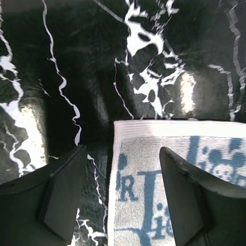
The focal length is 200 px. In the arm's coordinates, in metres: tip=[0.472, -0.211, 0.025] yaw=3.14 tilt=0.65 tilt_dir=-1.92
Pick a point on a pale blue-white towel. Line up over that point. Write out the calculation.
Pale blue-white towel: at (206, 157)
Where the gripper would land: (119, 144)
Error right in the picture ≈ 0.081 m
Error up in the picture ≈ -0.018 m
Picture right, in the arm's axes = (cos(yaw), sin(yaw)) = (cos(3.14), sin(3.14)) = (-1.000, 0.002)
Picture up, in the arm's axes = (-sin(yaw), cos(yaw)) = (-0.002, -1.000)
Move = error right · picture right + error up · picture up = 0.081 · (-1.000, 0.002) + (-0.018) · (-0.002, -1.000) = (-0.081, 0.018) m
Target = tip + move = (0.472, -0.211) + (-0.081, 0.018) = (0.391, -0.193) m
Length of the move = √((-0.081)² + 0.018²) = 0.083 m
Lined up before the move (within 0.02 m)? 0.083 ≥ 0.02, so no
